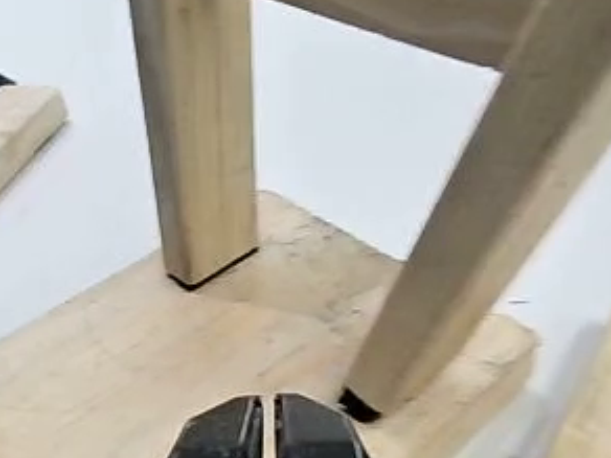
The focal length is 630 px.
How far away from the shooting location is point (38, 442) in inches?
7.05

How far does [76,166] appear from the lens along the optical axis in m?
0.354

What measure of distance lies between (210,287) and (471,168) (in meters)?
0.125

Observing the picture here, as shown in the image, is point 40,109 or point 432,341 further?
point 40,109

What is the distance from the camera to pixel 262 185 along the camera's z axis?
1.106ft

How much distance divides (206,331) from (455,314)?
96mm

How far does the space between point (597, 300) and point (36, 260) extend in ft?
0.798

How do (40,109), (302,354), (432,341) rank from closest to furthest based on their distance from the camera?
(432,341)
(302,354)
(40,109)

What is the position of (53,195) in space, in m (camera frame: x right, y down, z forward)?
(-0.129, -0.016, 0.332)

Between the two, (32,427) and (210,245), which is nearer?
(32,427)

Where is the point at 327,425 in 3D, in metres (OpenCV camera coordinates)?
(0.003, 0.026, 0.082)

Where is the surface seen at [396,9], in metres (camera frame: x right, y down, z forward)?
(0.019, -0.046, 0.155)

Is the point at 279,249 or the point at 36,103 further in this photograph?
the point at 36,103

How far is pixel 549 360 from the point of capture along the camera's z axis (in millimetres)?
237

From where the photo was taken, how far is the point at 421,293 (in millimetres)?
154

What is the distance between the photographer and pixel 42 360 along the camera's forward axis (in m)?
0.205

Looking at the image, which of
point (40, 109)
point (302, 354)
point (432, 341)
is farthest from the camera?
point (40, 109)

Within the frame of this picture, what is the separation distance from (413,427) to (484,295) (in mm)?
51

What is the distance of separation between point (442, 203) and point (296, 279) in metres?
0.103

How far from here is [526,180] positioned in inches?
5.04

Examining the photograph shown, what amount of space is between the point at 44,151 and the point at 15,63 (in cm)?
12.3

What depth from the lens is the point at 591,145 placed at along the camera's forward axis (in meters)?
0.131

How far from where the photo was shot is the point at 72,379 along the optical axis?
0.653 ft
